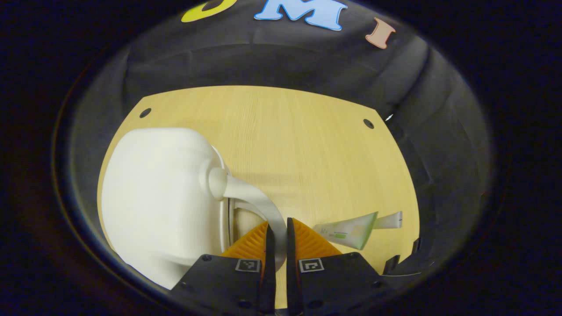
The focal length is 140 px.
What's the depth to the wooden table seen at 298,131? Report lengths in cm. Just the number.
42.6
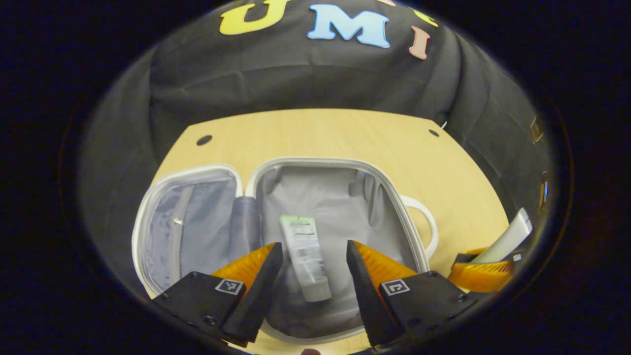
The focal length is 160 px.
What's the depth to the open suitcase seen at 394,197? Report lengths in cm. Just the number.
23.9
